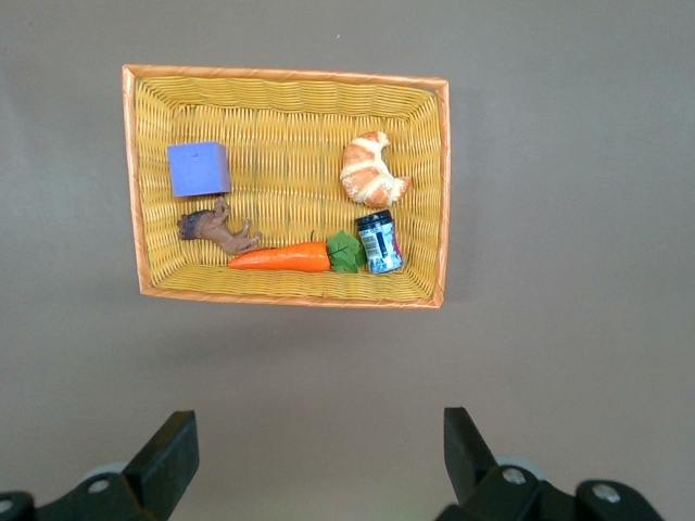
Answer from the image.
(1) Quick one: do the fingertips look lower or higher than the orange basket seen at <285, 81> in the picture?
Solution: Lower.
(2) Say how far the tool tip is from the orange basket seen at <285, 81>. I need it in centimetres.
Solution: 44.4 centimetres.
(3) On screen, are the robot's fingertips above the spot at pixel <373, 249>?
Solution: No.
